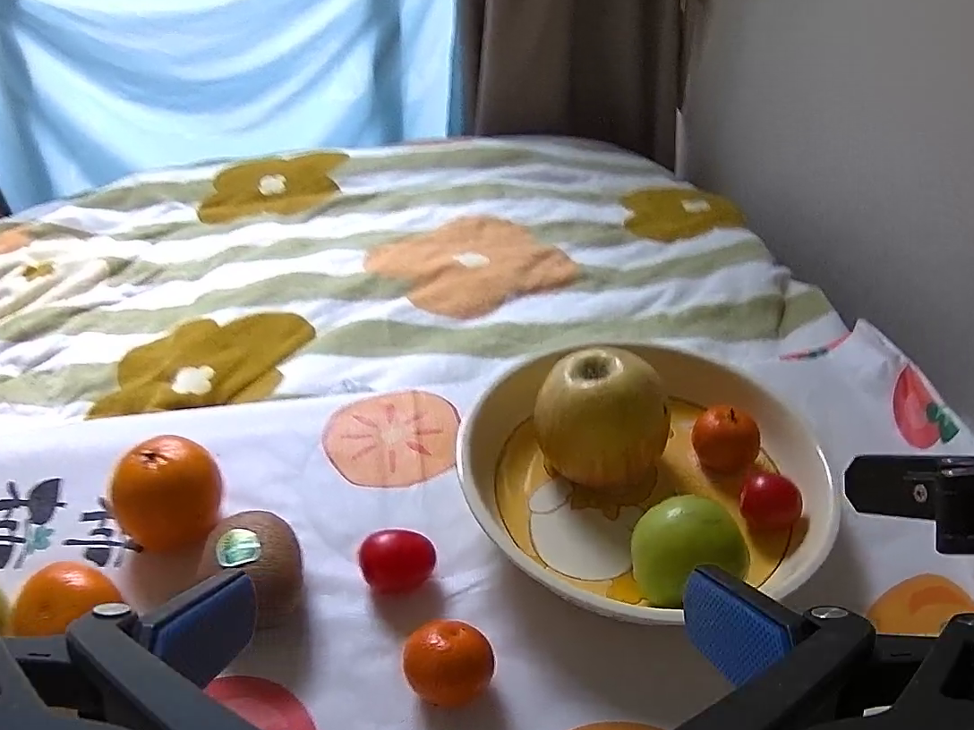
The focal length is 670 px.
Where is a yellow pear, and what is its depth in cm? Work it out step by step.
Position in the image: (602, 416)
Endpoints: (577, 487), (626, 350)
Span in pixels = sqrt((626 - 577)**2 + (487 - 350)**2) = 145 px
Real span ~ 7.4 cm
Depth = focal length * real span / span in pixels = 670 * 7.4 / 145 = 34.2 cm
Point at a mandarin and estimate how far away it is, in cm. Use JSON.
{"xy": [448, 663], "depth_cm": 25.0}
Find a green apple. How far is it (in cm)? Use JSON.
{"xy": [687, 545], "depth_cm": 26.4}
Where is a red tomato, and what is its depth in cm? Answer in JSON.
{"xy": [769, 498], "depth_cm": 31.2}
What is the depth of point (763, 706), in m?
0.071
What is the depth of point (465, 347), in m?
0.771
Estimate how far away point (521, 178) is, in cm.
113.6
